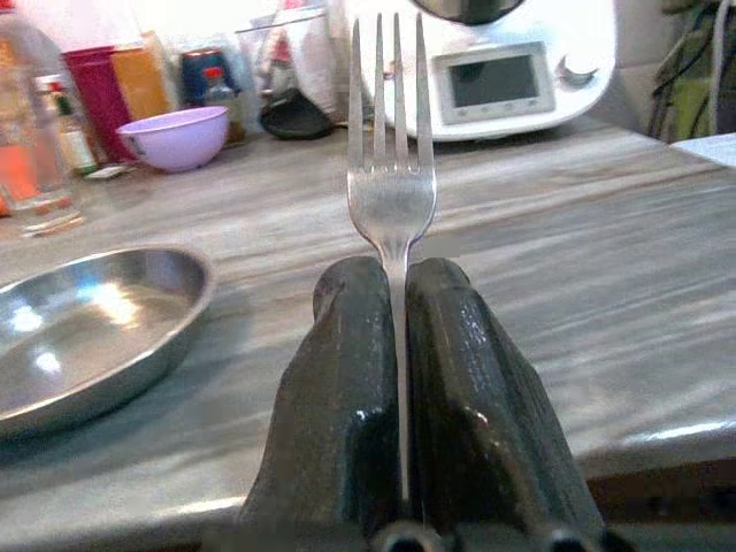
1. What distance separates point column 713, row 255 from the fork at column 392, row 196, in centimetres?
22.3
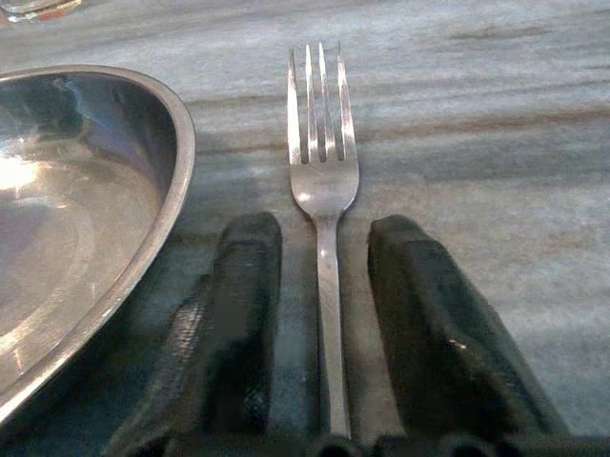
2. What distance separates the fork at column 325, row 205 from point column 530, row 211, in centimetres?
5.8
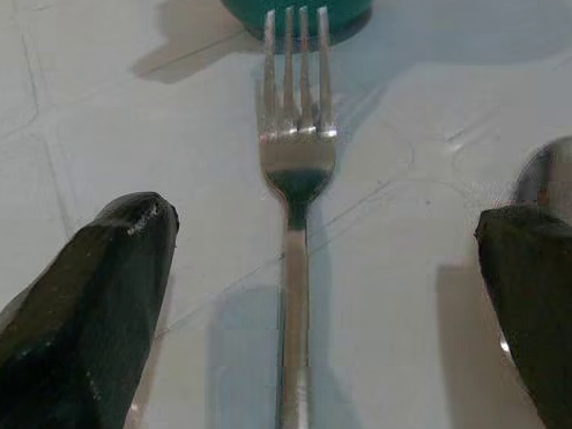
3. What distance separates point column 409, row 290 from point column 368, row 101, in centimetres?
7.7
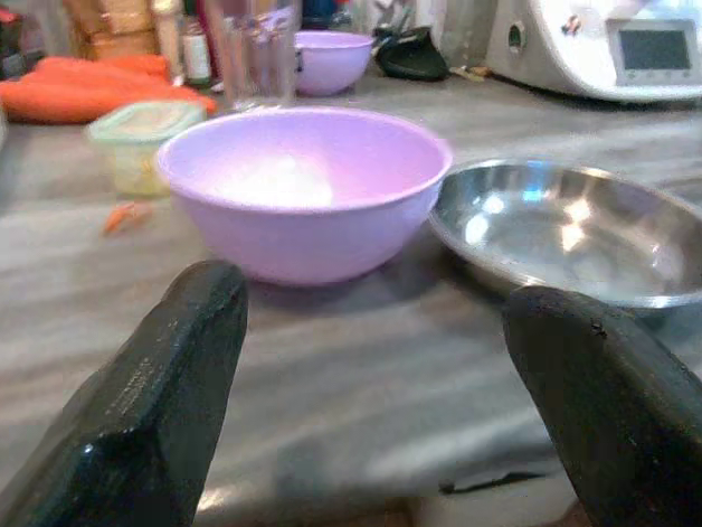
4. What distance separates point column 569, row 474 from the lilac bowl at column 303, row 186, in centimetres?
22.5
